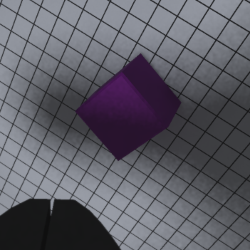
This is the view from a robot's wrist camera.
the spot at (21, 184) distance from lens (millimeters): 224
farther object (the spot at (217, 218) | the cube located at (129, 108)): spot at (217, 218)
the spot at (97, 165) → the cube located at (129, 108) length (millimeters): 54
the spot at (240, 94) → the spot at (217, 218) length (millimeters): 58
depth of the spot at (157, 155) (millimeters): 193
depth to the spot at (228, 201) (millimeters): 192
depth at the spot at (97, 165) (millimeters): 205
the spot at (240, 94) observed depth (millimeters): 172
